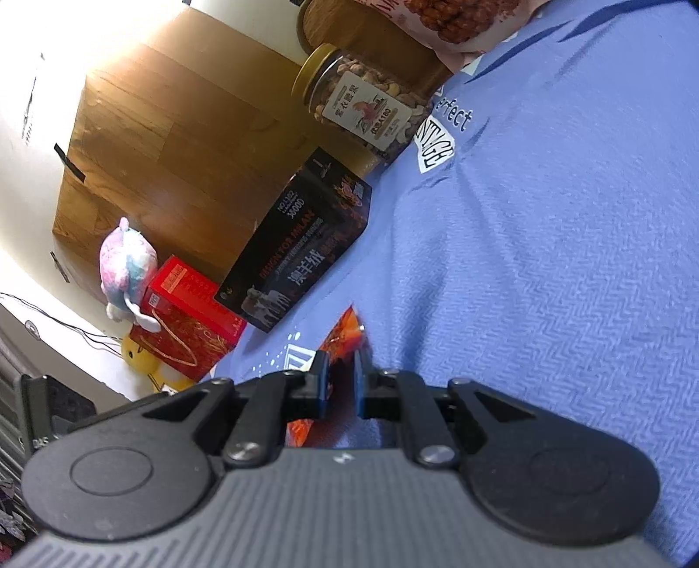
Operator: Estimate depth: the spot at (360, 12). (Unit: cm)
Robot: 32.4 centimeters
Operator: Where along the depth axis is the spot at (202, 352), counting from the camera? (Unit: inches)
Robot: 23.0 inches
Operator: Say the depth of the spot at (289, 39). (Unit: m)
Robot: 0.369 meters
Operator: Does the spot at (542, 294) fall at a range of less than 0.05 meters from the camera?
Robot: no
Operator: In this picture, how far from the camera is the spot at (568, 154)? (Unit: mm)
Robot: 111 millimeters
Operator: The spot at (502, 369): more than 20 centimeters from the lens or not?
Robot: no
